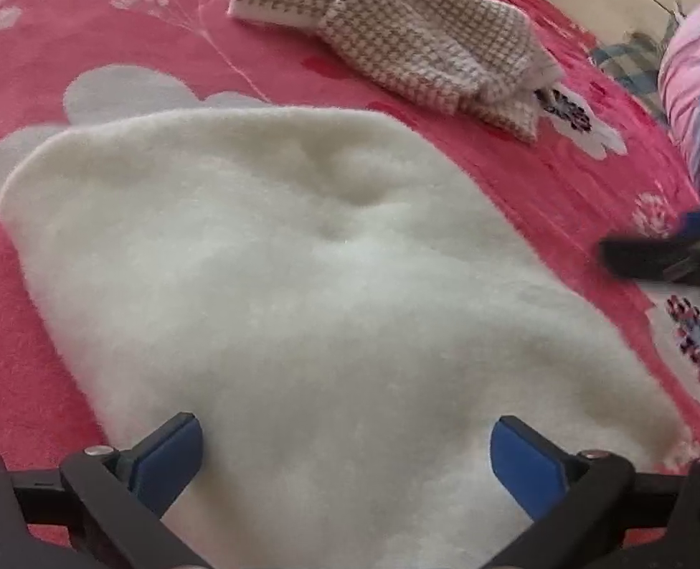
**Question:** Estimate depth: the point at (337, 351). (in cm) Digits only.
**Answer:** 18.2

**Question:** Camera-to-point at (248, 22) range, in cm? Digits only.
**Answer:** 50.1

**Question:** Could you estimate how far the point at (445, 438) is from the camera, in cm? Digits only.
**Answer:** 17.7

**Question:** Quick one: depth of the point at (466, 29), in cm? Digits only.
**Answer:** 61.1

